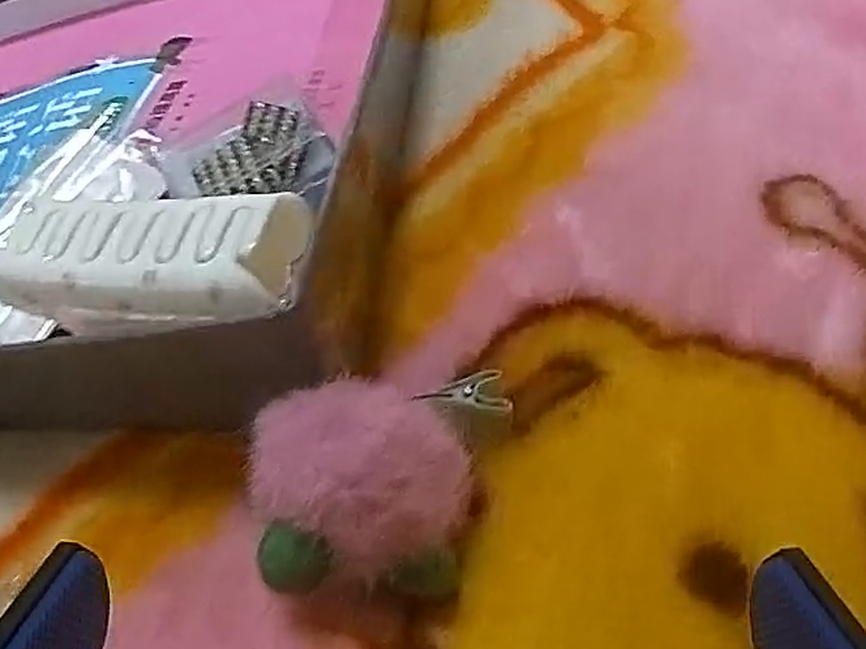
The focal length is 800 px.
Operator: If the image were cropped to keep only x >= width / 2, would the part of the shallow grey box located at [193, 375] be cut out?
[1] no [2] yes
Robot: [2] yes
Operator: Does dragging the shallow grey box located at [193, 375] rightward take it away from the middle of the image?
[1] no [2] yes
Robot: [1] no
